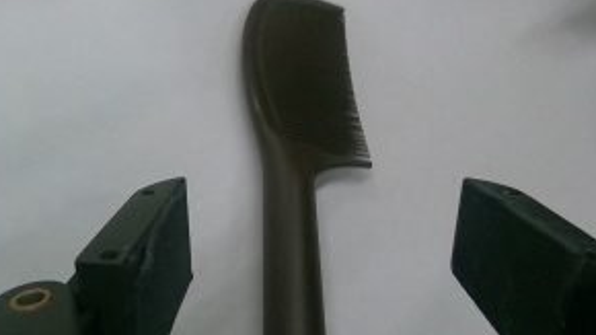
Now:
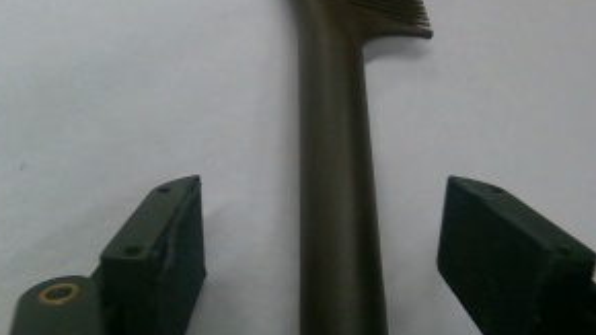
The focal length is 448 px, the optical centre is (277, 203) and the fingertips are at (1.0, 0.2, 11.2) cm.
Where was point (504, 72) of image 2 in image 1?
[432, 192]
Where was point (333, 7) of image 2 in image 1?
[290, 147]
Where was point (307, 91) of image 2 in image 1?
[268, 221]
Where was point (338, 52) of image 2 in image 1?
[293, 185]
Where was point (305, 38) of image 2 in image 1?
[267, 172]
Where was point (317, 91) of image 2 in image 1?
[276, 222]
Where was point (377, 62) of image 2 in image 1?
[326, 188]
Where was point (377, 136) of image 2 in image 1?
[326, 253]
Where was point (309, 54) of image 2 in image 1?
[270, 188]
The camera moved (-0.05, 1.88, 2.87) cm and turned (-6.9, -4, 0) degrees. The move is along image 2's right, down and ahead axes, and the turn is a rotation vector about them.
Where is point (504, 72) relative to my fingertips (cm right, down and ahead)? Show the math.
Same point in image 1: (432, 192)
Lens distortion: small
With the camera's turn undone = (432, 192) rotated by (6.9, 4, 0) degrees = (470, 137)
Shift in y = 137 − 72 = 65 px
Pixels from centre = 137 − 203 = -66 px
Depth = (focal length × move down − pixels from centre × move ahead) ÷ shift = (448 × 1.88 − (-66) × 2.87) ÷ 65 = (842.24 − (-189.42)) ÷ 65 = 1031.66 ÷ 65 = 15.9 cm
Right of the camera = (x − centre x) × depth ÷ focal length = (504 − 277) × 15.9 ÷ 448 = 8.1 cm
Down from the camera = (y − centre y) × depth ÷ focal length = (72 − 203) × 15.9 ÷ 448 = -4.6 cm
Offset = (right, down, depth) − fingertips = (8.1, -4.6, 15.9) − (1.0, 0.2, 11.2) = (7.1, -4.8, 4.7) cm
If I closed now, would that point be between the fingertips? no
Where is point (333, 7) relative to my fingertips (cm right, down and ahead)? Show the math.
Same point in image 1: (290, 147)
Lens distortion: small
With the camera's turn undone = (290, 147) rotated by (6.9, 4, 0) degrees = (322, 91)
Shift in y = 91 − 7 = 84 px
Pixels from centre = 91 − 203 = -112 px
Depth = (focal length × move down − pixels from centre × move ahead) ÷ shift = (448 × 1.88 − (-112) × 2.87) ÷ 84 = (842.24 − (-321.44)) ÷ 84 = 1163.68 ÷ 84 = 13.9 cm
Right of the camera = (x − centre x) × depth ÷ focal length = (333 − 277) × 13.9 ÷ 448 = 1.7 cm
Down from the camera = (y − centre y) × depth ÷ focal length = (7 − 203) × 13.9 ÷ 448 = -6.1 cm
Offset = (right, down, depth) − fingertips = (1.7, -6.1, 13.9) − (1.0, 0.2, 11.2) = (0.7, -6.3, 2.7) cm
If I closed now, would that point be between the fingertips? no
